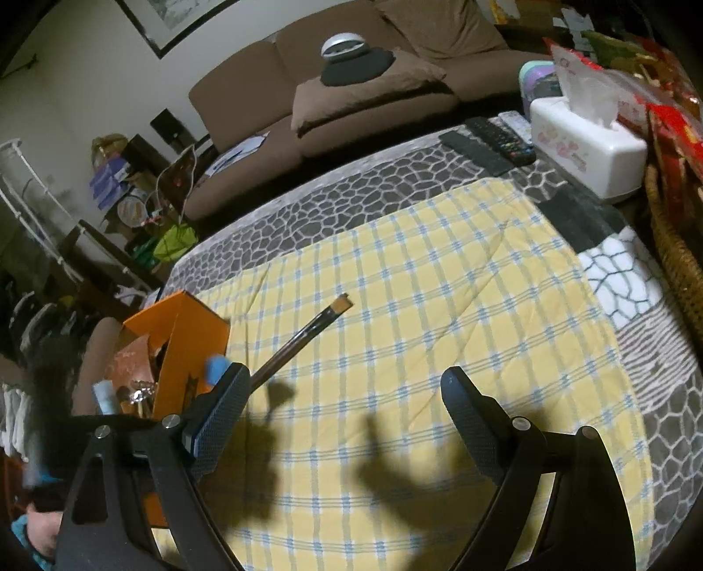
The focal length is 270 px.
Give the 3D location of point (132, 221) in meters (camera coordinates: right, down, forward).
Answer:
(-1.376, -0.456, 1.310)

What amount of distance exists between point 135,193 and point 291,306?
1.647 m

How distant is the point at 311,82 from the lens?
0.796 meters

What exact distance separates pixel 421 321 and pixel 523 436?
0.196m

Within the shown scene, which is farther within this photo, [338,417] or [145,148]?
[145,148]

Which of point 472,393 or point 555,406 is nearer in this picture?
point 472,393

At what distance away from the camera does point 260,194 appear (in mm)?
984

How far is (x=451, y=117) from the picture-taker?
0.761 m

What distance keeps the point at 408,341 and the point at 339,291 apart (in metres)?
0.111

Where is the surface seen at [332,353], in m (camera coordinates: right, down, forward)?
(-0.014, 0.064, 0.278)

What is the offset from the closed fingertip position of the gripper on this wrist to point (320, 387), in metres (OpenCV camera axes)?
(-0.026, 0.059, 0.130)

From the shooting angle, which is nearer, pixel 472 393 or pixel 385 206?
pixel 472 393

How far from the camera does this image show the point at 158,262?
140.3 centimetres

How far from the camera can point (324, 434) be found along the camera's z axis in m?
0.228

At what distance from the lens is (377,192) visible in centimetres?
41.1

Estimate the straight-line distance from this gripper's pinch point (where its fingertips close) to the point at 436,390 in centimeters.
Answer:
12.0

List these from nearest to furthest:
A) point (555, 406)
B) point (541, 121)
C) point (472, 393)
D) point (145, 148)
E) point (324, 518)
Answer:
point (472, 393) < point (555, 406) < point (324, 518) < point (541, 121) < point (145, 148)

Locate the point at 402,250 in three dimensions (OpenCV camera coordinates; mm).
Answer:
(67, -50, 317)

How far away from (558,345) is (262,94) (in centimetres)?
160.0

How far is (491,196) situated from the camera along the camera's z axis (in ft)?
0.981

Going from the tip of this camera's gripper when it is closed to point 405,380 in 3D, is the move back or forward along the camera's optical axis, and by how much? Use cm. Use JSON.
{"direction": "forward", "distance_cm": 9.9}

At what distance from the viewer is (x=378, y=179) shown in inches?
17.01

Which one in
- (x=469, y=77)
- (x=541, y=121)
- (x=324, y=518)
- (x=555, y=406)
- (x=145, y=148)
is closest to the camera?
(x=555, y=406)

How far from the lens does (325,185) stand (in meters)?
0.493

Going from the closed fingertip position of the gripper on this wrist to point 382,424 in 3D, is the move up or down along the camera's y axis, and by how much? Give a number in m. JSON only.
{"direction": "down", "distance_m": 0.078}

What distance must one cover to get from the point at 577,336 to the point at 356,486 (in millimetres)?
231

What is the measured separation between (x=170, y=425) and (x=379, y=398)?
191 mm
